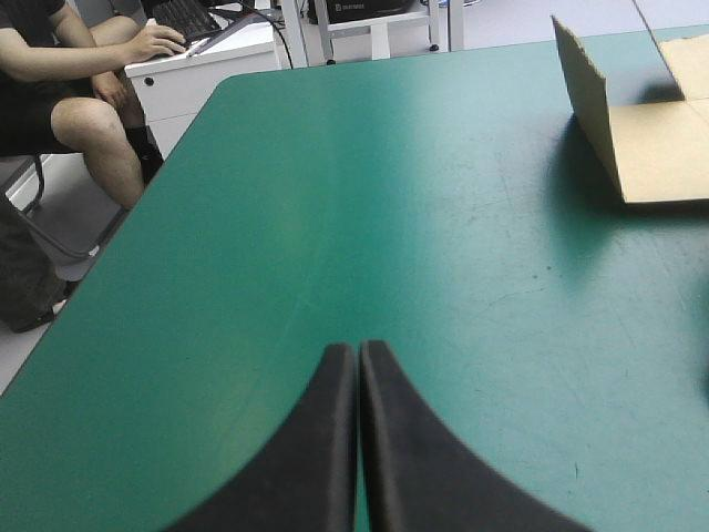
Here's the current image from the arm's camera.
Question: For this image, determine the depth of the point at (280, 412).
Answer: ~32.1 cm.

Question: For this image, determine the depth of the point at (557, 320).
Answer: ~34.4 cm.

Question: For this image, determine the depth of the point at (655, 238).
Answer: ~38.8 cm.

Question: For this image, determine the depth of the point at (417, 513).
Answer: ~6.0 cm.

